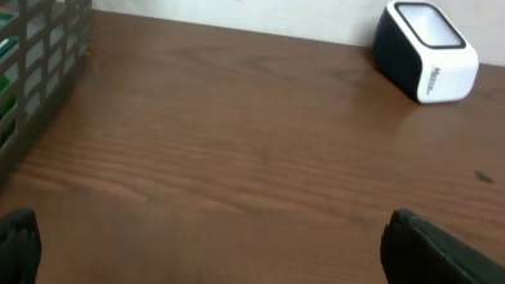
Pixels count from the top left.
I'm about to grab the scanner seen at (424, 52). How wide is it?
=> 0.140 meters.
